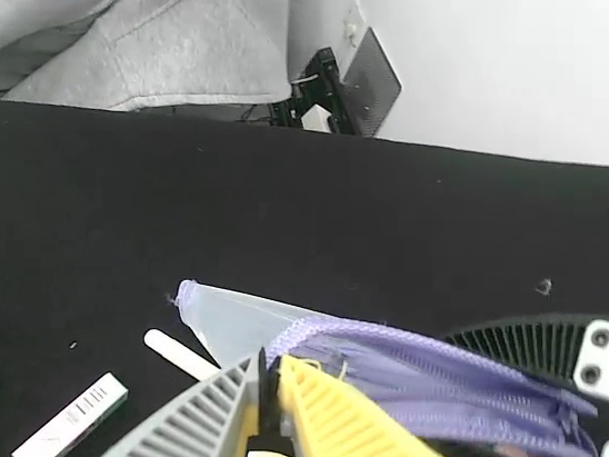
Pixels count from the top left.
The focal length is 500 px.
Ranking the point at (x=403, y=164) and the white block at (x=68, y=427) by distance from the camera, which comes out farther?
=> point at (x=403, y=164)
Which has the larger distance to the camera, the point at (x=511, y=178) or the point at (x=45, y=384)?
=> point at (x=511, y=178)
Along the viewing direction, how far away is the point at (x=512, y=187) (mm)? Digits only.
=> 514
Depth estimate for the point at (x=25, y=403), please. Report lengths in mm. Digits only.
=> 275
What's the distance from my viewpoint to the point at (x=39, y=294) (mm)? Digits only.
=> 310
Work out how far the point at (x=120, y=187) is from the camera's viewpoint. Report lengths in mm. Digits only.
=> 370
